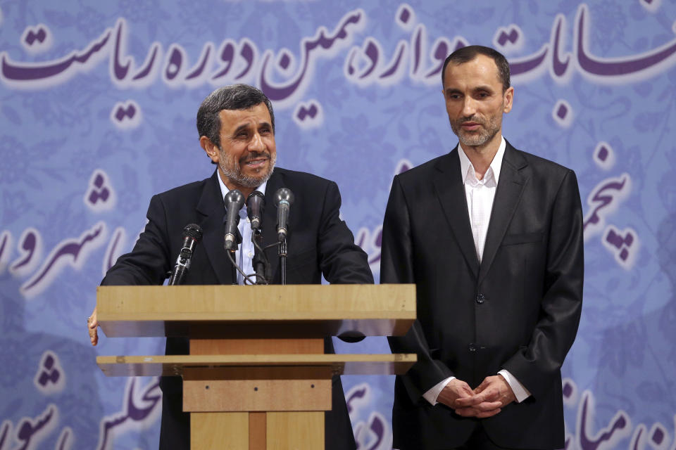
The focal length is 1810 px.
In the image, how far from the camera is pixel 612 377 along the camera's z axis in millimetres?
7418

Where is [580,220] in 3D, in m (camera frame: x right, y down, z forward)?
(0.73, -0.01, 5.42)

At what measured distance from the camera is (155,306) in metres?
3.93

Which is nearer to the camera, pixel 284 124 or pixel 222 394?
pixel 222 394

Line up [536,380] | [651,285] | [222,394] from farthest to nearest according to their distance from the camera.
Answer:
[651,285] → [536,380] → [222,394]

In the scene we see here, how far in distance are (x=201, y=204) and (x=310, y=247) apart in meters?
0.40

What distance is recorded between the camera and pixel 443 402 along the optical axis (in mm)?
5172

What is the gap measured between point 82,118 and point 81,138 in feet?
0.30

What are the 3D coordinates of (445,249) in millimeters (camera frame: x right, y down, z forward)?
(322, 75, 5410)

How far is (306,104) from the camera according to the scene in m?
7.74

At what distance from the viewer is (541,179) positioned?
5523 mm

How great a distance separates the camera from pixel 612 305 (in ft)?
24.5

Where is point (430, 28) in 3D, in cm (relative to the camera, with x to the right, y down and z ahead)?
(40, -85, 780)

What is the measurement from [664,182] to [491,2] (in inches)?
42.3

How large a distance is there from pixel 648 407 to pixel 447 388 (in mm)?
2511

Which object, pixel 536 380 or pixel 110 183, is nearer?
pixel 536 380

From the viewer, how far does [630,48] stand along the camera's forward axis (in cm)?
779

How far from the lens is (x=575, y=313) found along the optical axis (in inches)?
205

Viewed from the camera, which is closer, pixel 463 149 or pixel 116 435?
pixel 463 149

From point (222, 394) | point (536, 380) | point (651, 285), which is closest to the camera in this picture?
point (222, 394)

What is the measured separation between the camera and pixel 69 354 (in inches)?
300

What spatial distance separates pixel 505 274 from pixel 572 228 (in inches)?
10.4

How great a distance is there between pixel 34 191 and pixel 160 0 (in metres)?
1.00
